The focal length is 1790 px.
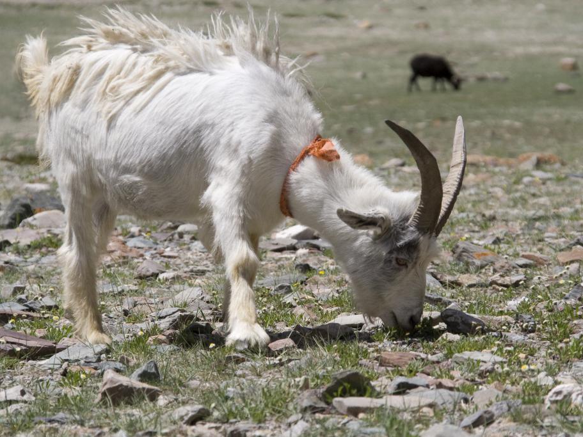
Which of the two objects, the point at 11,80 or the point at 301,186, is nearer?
the point at 301,186

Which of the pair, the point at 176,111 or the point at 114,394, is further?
the point at 176,111

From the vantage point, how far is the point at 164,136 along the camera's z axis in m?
12.7

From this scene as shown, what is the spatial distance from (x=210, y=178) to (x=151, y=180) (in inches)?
26.4

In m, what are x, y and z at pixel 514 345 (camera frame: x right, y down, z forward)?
(1.41, 0.80, 11.30)

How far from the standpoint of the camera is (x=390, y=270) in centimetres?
1203

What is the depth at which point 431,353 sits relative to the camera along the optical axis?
36.6ft

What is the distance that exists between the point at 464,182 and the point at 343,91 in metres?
26.9

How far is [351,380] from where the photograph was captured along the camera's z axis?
9.36 m

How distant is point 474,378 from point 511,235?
360 inches

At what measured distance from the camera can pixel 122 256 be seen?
59.0ft

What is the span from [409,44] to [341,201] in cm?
6421

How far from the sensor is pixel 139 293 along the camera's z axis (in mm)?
15214

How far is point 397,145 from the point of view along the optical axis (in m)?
34.9

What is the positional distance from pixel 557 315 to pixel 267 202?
216cm

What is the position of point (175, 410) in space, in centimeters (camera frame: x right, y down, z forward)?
(-60, 98, 915)

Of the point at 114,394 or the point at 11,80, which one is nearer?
the point at 114,394

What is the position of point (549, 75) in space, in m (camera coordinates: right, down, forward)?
(8.78, -4.86, 60.82)

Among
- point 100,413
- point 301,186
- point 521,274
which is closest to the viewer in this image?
point 100,413

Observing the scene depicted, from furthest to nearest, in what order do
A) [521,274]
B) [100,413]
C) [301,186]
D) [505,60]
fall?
[505,60] > [521,274] > [301,186] > [100,413]

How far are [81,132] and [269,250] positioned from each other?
5371 mm

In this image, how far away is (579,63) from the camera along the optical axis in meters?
66.2

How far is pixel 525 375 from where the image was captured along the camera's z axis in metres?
9.98
